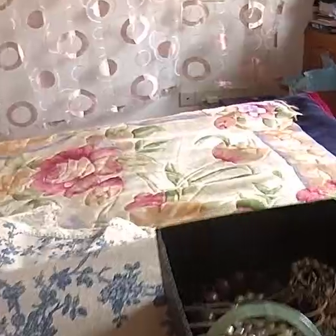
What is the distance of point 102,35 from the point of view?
6.215 feet

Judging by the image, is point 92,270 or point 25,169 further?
point 25,169

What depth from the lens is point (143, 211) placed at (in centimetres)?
83.2

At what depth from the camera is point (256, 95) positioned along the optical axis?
7.090 feet

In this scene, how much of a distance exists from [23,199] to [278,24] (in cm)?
170.0

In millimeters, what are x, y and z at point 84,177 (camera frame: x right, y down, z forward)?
(-232, 20, 1063)

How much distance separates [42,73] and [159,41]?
0.617 meters

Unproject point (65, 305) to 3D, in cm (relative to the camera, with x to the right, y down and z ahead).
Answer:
(-7.7, 9.5, 26.0)

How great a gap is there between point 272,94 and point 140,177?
1.404 metres

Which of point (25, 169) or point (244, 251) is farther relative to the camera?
point (25, 169)

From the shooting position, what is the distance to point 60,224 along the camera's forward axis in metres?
0.852

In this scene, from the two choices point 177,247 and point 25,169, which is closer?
point 177,247

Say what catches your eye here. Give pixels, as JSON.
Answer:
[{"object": "green bangle", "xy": [261, 317]}]

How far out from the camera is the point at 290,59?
2146 millimetres

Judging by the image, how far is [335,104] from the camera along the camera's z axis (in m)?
1.772

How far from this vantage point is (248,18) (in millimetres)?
1987

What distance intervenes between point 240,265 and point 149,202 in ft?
2.130

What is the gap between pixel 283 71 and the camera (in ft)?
7.088
